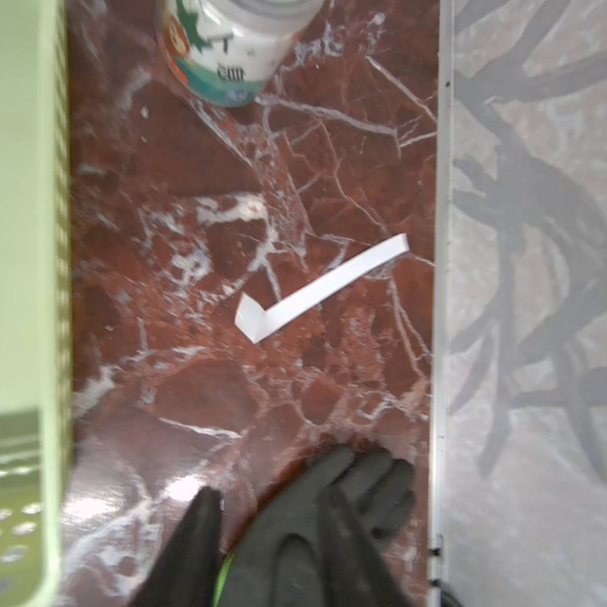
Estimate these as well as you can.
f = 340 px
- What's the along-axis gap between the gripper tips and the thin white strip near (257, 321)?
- 16 cm
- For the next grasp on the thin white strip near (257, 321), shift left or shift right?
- Left
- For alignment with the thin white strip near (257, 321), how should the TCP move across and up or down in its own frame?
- Left 1 cm, down 3 cm
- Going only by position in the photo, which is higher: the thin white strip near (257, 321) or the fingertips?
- The thin white strip near (257, 321)
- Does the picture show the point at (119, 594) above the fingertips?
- No
